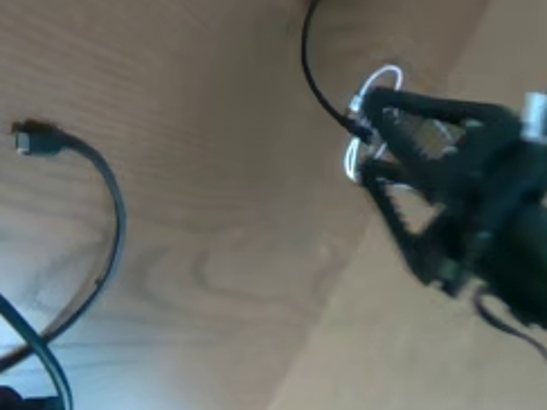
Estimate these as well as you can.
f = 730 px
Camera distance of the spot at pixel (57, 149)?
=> 14.5 in
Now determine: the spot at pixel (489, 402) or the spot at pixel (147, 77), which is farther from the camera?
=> The spot at pixel (489, 402)
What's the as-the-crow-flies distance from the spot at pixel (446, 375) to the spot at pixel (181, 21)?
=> 24.7 in
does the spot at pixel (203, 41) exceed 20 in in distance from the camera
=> No
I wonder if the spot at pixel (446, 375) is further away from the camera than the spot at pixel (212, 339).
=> Yes
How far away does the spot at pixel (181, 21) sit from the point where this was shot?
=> 15.8 in
